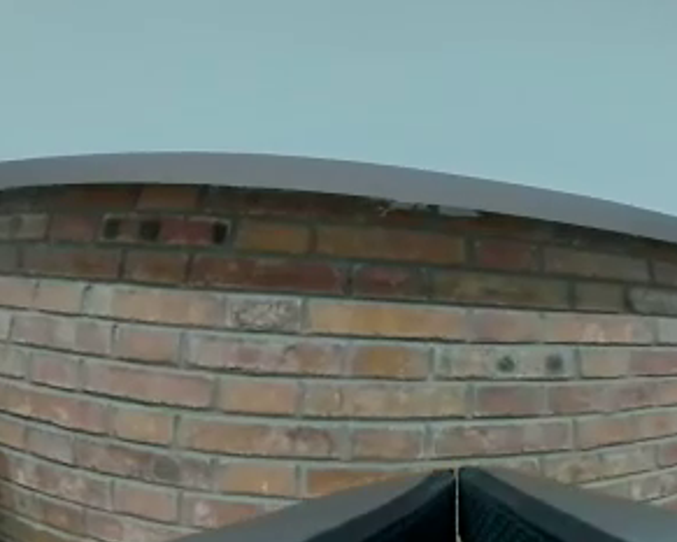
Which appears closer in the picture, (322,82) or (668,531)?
(668,531)

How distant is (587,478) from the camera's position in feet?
1.370

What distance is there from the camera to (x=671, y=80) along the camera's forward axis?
1.399ft

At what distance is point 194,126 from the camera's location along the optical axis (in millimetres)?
442

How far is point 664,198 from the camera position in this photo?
0.375 metres

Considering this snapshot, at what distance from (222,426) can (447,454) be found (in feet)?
1.087

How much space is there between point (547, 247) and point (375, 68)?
38.7cm

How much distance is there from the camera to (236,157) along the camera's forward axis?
0.438 meters

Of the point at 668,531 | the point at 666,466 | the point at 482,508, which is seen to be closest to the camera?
the point at 668,531

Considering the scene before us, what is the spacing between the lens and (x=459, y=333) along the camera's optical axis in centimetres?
49.7

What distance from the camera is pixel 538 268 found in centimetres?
50.9

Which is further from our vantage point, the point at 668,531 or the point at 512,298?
the point at 512,298

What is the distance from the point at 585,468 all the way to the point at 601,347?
21.2 centimetres

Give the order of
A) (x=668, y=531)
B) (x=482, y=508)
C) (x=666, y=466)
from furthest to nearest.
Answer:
(x=666, y=466), (x=482, y=508), (x=668, y=531)

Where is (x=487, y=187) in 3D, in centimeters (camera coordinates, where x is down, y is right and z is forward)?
(-11.2, 18.5, 41.9)

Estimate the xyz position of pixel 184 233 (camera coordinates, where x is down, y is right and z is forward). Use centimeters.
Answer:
(-5.9, -24.2, 56.8)

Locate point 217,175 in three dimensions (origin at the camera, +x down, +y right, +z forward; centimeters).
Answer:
(-13.0, -16.8, 49.5)

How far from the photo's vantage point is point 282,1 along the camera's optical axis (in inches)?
19.21

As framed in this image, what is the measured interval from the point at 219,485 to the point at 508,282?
0.538m

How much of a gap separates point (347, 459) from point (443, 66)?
56.9cm

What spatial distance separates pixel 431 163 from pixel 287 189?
0.248 m

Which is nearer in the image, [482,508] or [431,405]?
[482,508]

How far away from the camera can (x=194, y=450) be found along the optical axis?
491 millimetres
